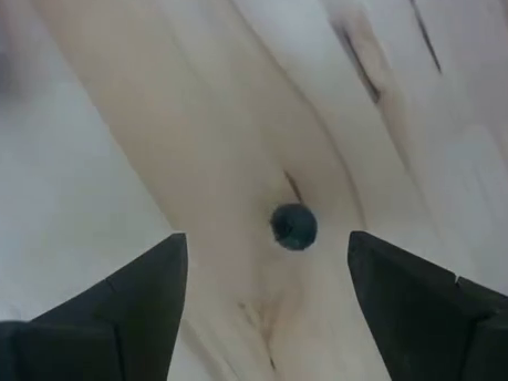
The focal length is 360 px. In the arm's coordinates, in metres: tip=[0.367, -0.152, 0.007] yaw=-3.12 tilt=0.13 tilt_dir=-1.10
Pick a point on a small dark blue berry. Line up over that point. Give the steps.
Small dark blue berry: pixel (294, 226)
Spot straight below the gripper: (267, 229)
Offset right in the picture ≈ 0.008 m
Offset up in the picture ≈ 0.003 m
Picture right, in the arm's axes = (cos(yaw), sin(yaw)) = (cos(-3.12), sin(-3.12)) = (-1.000, -0.022)
Picture up, in the arm's axes = (-sin(yaw), cos(yaw)) = (0.022, -1.000)
Move = offset right × picture right + offset up × picture up = 0.008 × (-1.000, -0.022) + 0.003 × (0.022, -1.000) = (-0.008, -0.003) m
New position = tip + move = (0.367, -0.152) + (-0.008, -0.003) = (0.359, -0.155) m
Distance to move = √((-0.008)² + (-0.003)²) = 0.009 m
Lined up before the move (within 0.02 m)? 0.009 < 0.02, so yes
